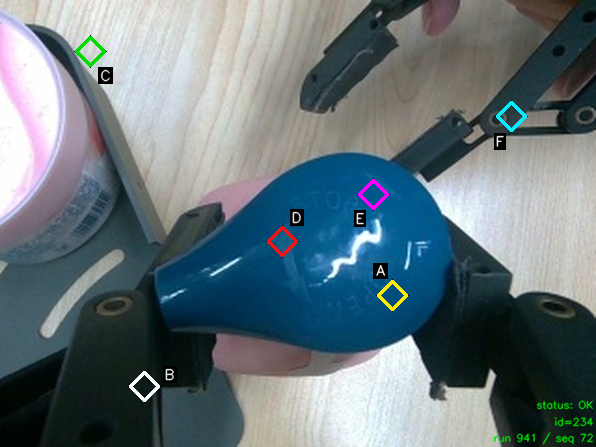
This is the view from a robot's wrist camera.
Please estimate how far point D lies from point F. 9.8 centimeters.
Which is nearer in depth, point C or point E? Point E.
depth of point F 13.0 centimeters.
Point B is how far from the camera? 5.2 centimeters.
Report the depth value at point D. 7.0 centimeters.
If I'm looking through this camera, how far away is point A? 7.1 centimeters.
